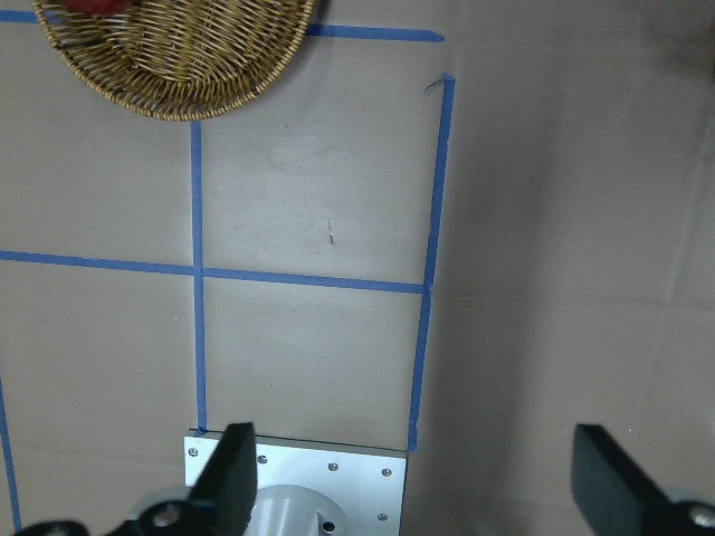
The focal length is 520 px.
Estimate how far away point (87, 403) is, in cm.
55.8
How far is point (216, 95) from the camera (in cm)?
44.9
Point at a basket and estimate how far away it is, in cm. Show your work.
Pixel: (174, 60)
Edge pixels: (64, 60), (288, 60)
Apparent span = 288 - 64 = 224 px
Real span ≈ 18.8 cm
Depth = focal length × real span / apparent span = 520 × 18.8 / 224 = 43.6 cm
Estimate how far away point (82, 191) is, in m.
0.498
